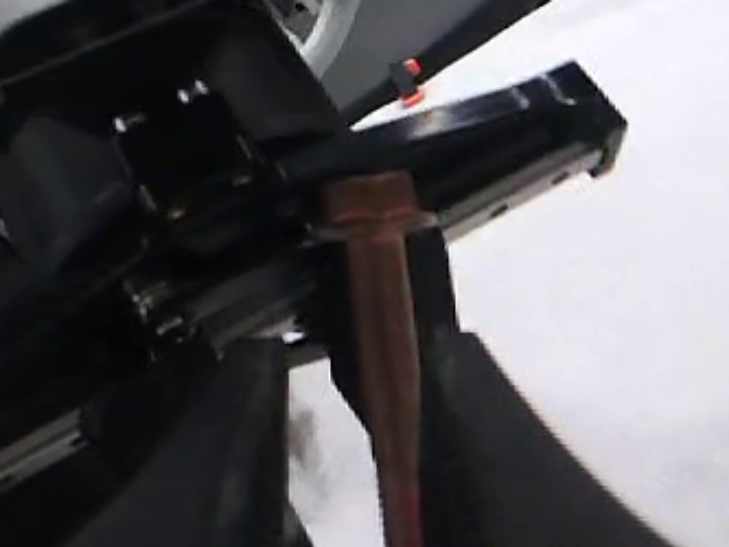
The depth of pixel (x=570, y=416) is 41.0cm.
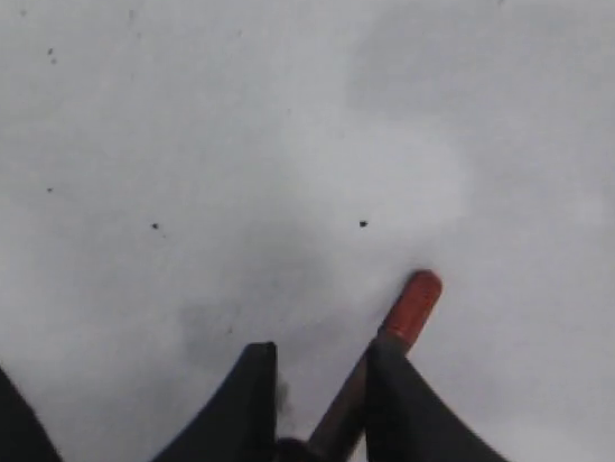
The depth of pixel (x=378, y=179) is 15.0cm.
